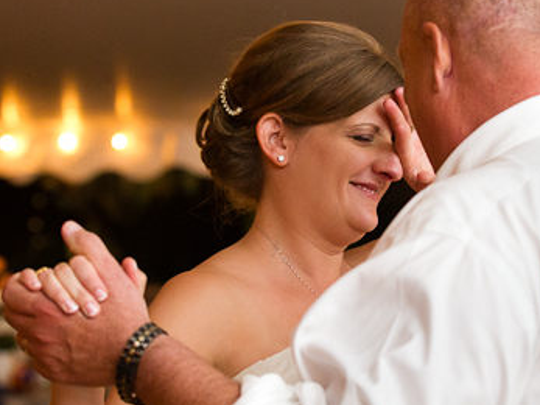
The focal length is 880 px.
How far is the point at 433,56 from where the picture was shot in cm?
111

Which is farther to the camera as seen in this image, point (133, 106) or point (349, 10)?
point (133, 106)

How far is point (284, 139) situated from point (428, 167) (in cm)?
29

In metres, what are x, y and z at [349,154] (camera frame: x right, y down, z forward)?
(0.15, -0.09, 1.70)

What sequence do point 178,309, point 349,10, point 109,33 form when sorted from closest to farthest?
point 178,309 < point 349,10 < point 109,33

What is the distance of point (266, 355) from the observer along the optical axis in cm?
168

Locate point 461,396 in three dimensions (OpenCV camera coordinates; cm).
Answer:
(19, 19, 85)

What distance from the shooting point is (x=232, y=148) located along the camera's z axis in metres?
1.84

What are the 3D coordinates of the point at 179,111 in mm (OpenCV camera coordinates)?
(-598, -607, 5893)

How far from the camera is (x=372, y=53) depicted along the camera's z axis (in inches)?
69.0

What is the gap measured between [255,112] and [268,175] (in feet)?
0.45

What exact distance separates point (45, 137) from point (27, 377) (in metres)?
1.71

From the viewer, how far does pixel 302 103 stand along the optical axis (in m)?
1.71

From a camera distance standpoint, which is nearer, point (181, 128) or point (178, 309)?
point (178, 309)

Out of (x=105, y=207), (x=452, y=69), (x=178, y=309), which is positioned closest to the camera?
(x=452, y=69)

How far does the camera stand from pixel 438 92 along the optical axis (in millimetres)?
1106

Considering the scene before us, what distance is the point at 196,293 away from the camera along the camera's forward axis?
1.60 metres

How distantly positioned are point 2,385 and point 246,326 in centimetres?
531

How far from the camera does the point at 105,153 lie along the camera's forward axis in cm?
622

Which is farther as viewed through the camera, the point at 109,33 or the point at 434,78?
the point at 109,33

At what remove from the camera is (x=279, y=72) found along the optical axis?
5.69 feet

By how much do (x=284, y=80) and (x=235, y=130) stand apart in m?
0.18

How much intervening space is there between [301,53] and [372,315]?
0.90 m
